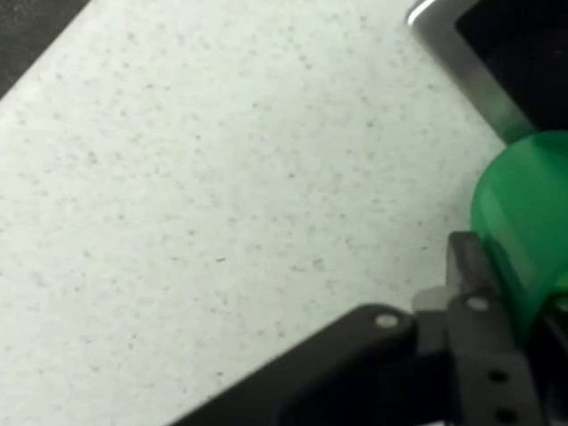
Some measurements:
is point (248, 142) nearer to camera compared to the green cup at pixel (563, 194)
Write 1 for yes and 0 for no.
0
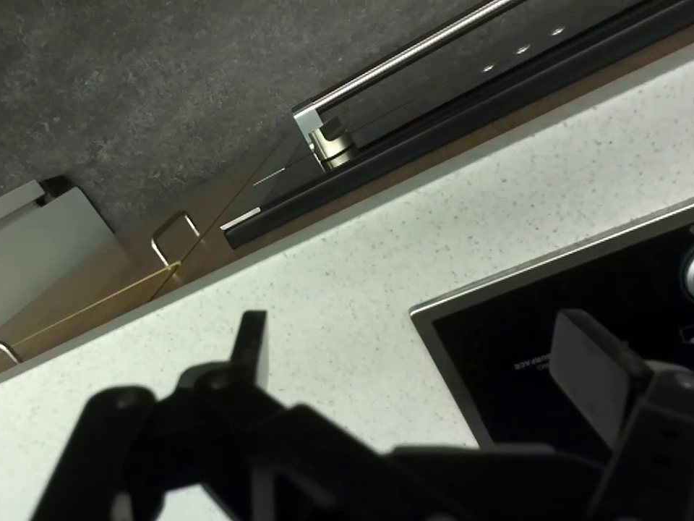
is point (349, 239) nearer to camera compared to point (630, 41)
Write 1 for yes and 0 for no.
1
